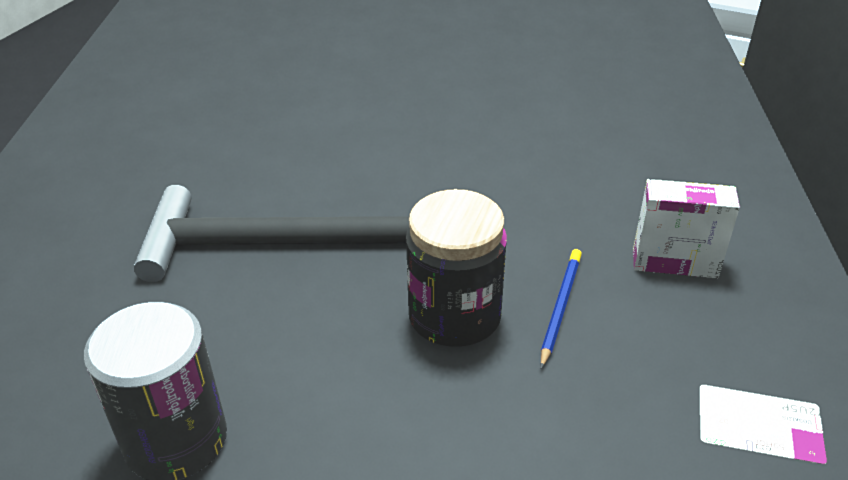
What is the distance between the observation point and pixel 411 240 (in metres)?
0.632

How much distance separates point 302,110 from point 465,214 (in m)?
0.392

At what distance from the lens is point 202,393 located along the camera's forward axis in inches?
21.57

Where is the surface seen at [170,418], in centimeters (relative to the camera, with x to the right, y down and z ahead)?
(-16.4, 11.6, 53.4)

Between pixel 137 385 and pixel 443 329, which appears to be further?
pixel 443 329

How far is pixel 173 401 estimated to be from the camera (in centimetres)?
52.7

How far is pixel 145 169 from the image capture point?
868 mm

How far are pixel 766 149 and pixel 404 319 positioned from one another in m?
0.458

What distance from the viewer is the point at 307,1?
1183mm

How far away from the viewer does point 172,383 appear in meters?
0.518

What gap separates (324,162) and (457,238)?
1.011 feet

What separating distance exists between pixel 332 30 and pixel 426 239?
1.938 ft

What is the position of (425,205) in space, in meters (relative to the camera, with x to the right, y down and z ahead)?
(0.001, -0.027, 0.638)

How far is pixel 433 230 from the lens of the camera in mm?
614

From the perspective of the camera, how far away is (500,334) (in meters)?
0.682

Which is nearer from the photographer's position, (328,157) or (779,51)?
(328,157)
